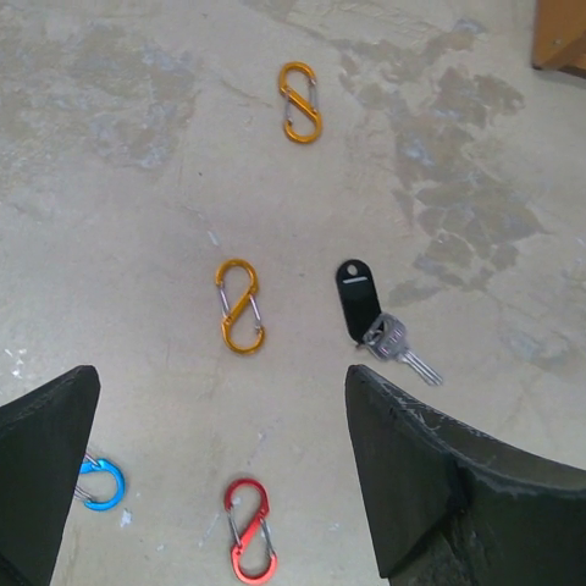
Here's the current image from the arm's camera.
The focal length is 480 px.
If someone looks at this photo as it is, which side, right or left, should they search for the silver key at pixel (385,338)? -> right
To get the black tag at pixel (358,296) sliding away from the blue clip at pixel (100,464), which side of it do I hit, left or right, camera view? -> left
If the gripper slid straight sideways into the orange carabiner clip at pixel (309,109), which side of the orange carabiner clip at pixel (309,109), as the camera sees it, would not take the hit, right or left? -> right
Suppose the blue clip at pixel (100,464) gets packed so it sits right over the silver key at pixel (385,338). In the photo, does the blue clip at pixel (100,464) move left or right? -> right
